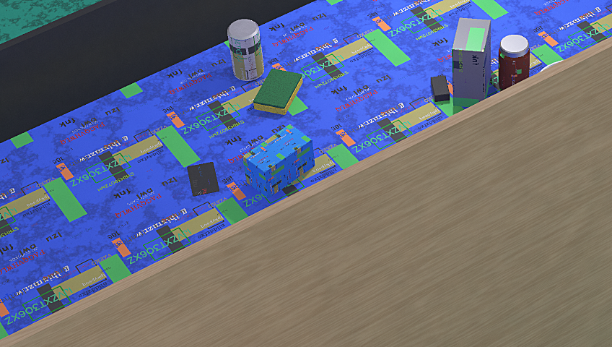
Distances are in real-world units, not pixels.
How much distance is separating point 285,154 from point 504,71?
0.495 meters

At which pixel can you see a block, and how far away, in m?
(439, 88), 3.273 m

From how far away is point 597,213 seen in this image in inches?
117.14

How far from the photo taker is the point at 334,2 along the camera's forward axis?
11.582 feet

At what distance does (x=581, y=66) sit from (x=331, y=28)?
2.945 ft

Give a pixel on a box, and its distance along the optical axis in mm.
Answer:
[471, 61], 3165 mm

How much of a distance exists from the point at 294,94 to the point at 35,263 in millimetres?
655

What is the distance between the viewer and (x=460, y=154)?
264.2 centimetres

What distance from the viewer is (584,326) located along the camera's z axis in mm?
3194

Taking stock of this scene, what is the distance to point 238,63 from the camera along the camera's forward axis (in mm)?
3332

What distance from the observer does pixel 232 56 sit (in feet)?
10.927

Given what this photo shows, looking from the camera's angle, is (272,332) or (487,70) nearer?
(272,332)

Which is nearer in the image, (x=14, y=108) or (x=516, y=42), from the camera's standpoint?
(x=516, y=42)

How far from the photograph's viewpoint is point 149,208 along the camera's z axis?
312.4 cm

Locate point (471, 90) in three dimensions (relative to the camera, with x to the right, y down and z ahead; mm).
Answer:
(335, -169, 3218)

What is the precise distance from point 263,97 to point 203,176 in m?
0.231

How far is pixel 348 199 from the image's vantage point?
8.384ft

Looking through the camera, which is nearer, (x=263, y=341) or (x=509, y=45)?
(x=263, y=341)

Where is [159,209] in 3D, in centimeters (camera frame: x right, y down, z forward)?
(-28.7, 7.0, 312.0)
